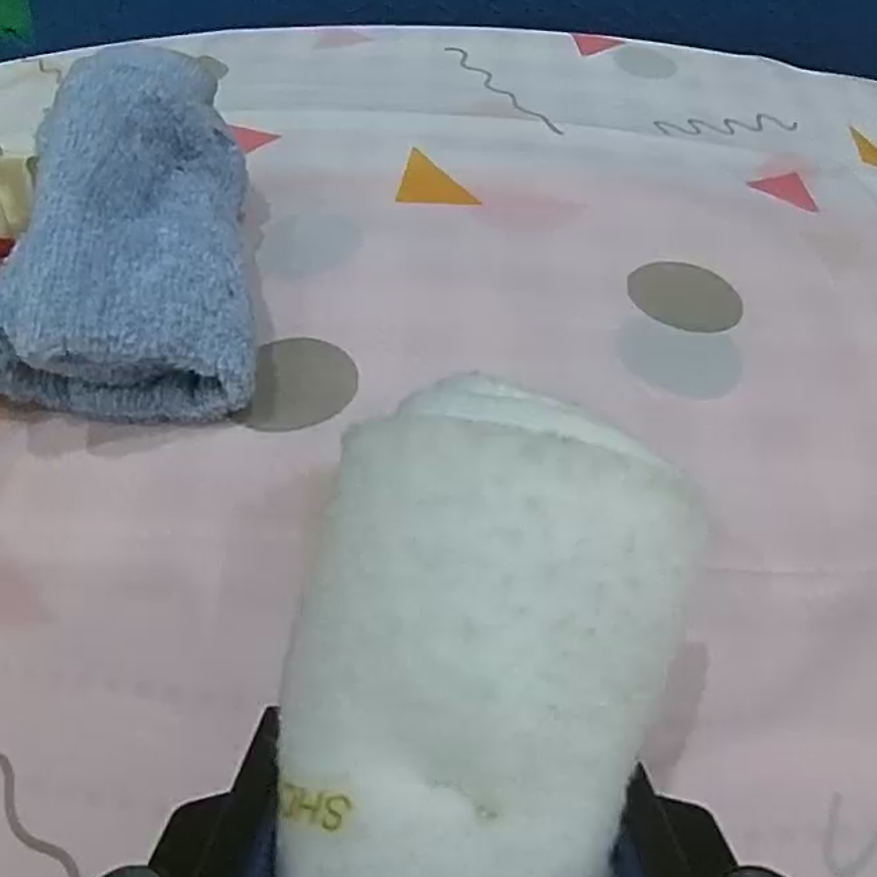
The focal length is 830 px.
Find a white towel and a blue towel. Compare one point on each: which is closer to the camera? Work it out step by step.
White towel: pixel (498, 593), depth ≈ 8.9 cm
Blue towel: pixel (116, 308), depth ≈ 14.9 cm
Compare the depths: 8.9 < 14.9
Answer: white towel
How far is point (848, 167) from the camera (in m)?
0.27
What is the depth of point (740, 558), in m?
0.15
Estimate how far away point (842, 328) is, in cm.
20.0
